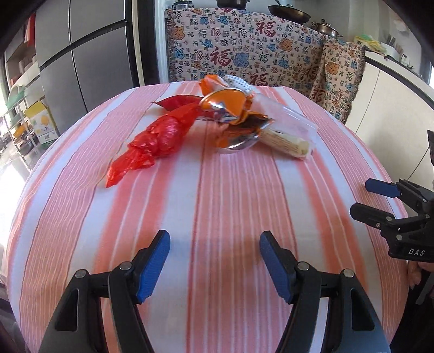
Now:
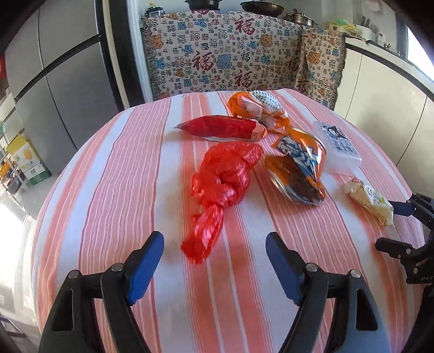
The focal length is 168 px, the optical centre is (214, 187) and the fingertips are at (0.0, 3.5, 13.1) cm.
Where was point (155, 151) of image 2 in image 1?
[135, 121]
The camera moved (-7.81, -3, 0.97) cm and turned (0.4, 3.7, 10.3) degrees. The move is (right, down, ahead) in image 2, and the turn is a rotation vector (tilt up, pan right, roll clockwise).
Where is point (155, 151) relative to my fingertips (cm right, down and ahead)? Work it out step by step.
In image 1: (135, 121)
Lens distortion: too large to triangulate
Depth by eye ≈ 21.3 cm
Right of the camera ≈ -8.0 cm
Down from the camera ≈ -4.8 cm
From the fingertips = (right, down, depth) - fingertips = (-8.0, -4.8, 21.3) - (0.0, 3.5, 13.1) = (-8.0, -8.3, 8.2) cm
If I closed now, would that point be between the fingertips? no
